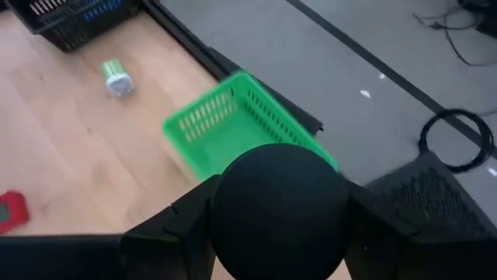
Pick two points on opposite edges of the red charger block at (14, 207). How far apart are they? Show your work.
True span: about 3.8 cm
Edge pixels: (14, 191), (14, 227)
Span in pixels = 227 - 191 = 36 px
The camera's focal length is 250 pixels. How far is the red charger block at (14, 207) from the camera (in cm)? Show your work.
Depth = focal length * true span / span in pixels = 250 * 3.8 / 36 = 26.4 cm
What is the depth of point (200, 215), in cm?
7.1
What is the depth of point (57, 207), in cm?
26.6
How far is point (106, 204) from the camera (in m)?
0.27
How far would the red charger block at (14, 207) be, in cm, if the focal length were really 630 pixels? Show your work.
Depth = focal length * true span / span in pixels = 630 * 3.8 / 36 = 66.5 cm
